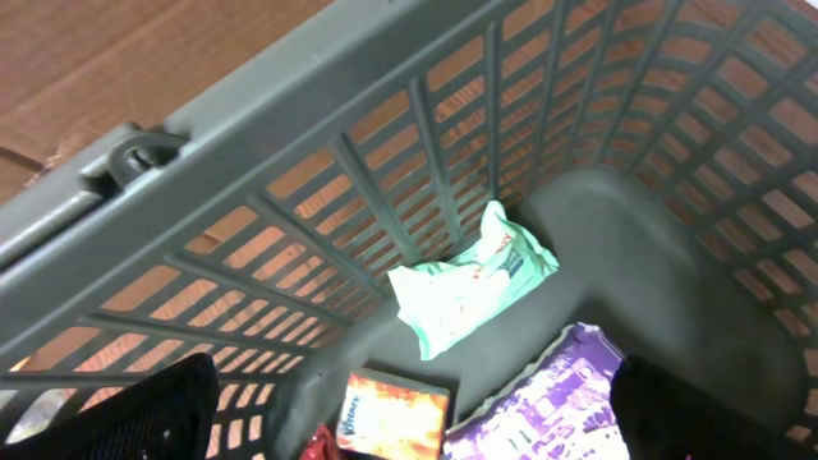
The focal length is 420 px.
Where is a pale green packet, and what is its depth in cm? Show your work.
Position in the image: (453, 294)
Edges: (404, 320), (529, 232)
Span in pixels = √((529 - 404)² + (320 - 232)²) = 153 px
Actual span ≈ 11.3 cm
Distance from the camera = focal length · actual span / span in pixels = 420 · 11.3 / 153 = 31.0 cm
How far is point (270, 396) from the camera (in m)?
0.313
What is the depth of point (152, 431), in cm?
7.5
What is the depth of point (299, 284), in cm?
22.0
